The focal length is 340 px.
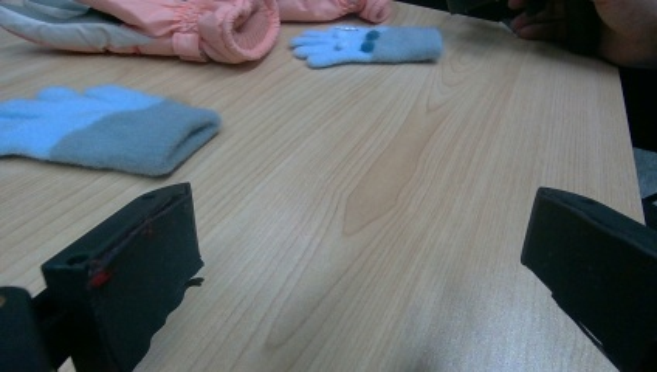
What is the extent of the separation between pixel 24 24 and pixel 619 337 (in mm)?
379

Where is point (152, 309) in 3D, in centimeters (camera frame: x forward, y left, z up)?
(7.1, 3.7, -2.6)

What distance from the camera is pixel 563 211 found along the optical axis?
0.077 m

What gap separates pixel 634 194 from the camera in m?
0.186

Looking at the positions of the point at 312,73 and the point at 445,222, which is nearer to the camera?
the point at 445,222

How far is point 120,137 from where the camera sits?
18.0 cm

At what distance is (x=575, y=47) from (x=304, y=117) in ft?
0.965

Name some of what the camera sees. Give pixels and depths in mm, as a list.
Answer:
- pink glove (192,28): 253 mm
- blue glove (101,132): 183 mm

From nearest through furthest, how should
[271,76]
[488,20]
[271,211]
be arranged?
[271,211], [271,76], [488,20]

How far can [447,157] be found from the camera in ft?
0.660

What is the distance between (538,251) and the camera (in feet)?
0.277

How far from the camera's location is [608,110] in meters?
0.253

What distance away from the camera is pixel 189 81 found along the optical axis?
25.4 centimetres

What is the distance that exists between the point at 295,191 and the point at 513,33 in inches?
13.28

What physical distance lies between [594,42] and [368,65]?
22.3 centimetres

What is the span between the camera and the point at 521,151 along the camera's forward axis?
8.28 inches

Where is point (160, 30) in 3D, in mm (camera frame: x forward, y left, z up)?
(255, 128, 119)

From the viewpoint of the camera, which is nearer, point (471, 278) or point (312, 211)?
point (471, 278)
